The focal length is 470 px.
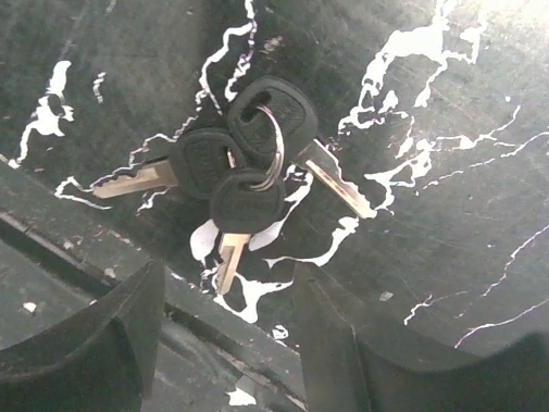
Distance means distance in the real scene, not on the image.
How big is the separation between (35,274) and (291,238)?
0.11 m

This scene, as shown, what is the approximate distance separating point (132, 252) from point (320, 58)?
3.80 inches

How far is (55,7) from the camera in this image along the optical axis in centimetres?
12.7

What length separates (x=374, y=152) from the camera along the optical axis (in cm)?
13.8

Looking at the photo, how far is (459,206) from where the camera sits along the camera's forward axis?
0.14 meters

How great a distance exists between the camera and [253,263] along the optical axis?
0.16 m

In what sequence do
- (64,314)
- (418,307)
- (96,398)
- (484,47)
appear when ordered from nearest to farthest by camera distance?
1. (96,398)
2. (484,47)
3. (418,307)
4. (64,314)

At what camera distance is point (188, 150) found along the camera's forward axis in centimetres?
14.3

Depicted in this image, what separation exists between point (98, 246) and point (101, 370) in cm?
10.4

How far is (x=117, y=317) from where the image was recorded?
0.09 meters

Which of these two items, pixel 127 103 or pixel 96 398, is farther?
pixel 127 103

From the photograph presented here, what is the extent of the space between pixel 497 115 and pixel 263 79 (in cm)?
6.3

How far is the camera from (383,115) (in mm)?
133

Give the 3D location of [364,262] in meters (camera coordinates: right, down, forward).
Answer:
(0.029, 0.018, 0.157)

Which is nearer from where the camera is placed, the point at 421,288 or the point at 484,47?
the point at 484,47

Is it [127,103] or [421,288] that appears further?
[421,288]

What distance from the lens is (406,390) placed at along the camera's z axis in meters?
0.05

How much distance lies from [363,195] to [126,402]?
8.9cm

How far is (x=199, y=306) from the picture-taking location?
178 mm

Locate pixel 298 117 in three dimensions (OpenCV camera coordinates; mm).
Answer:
(6, -25, 134)

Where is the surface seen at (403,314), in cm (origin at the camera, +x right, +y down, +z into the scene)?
(4.4, 3.7, 16.6)

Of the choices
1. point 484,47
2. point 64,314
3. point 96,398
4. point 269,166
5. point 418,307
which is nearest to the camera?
point 96,398
